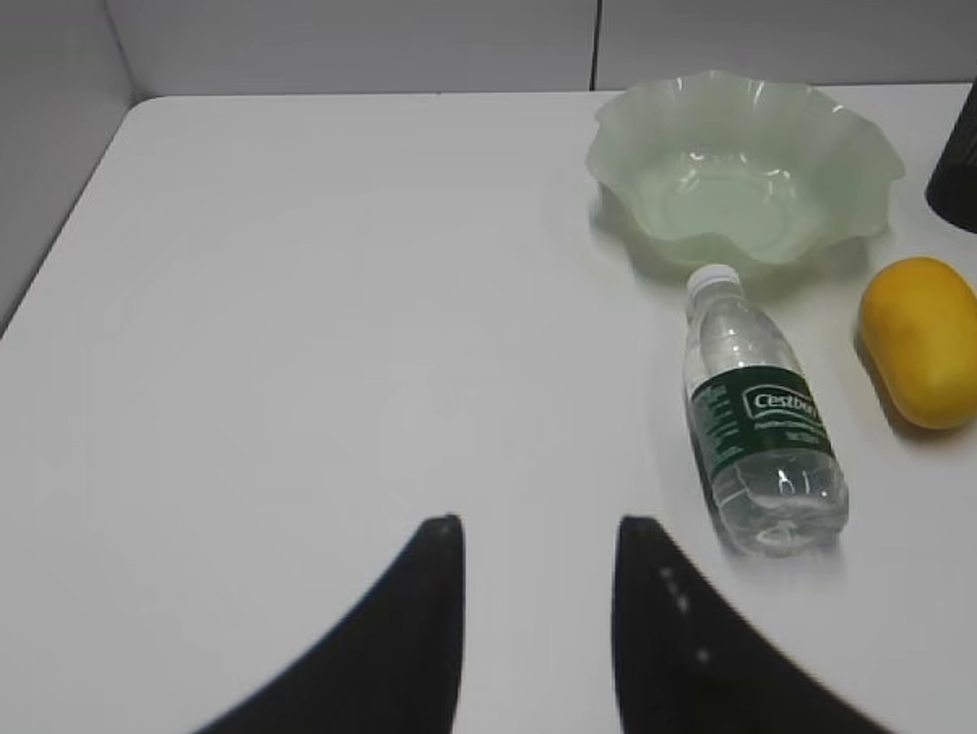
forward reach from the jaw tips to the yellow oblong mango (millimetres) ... 305
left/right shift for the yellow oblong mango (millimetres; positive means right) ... 211
